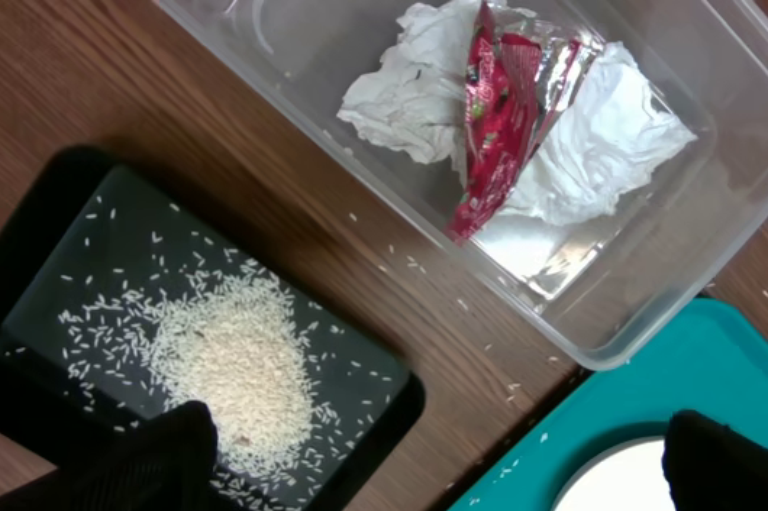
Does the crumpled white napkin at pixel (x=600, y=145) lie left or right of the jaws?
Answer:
Right
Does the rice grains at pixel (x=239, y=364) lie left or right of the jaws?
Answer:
Left
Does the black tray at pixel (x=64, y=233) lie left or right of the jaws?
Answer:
Left
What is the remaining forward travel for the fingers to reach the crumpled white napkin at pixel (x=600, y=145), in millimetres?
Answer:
241 millimetres
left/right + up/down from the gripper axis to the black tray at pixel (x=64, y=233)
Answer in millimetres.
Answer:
Left: 252 millimetres; down: 48 millimetres
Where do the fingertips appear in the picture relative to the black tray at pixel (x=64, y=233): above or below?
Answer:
Below
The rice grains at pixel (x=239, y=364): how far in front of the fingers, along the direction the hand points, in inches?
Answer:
7.7 inches
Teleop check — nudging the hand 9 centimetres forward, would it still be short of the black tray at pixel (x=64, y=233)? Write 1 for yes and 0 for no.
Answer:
1
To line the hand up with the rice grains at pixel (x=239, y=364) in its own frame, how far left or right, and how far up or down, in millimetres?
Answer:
Left: 143 millimetres; down: 140 millimetres
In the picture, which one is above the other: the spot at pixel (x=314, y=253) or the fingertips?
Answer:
The spot at pixel (x=314, y=253)
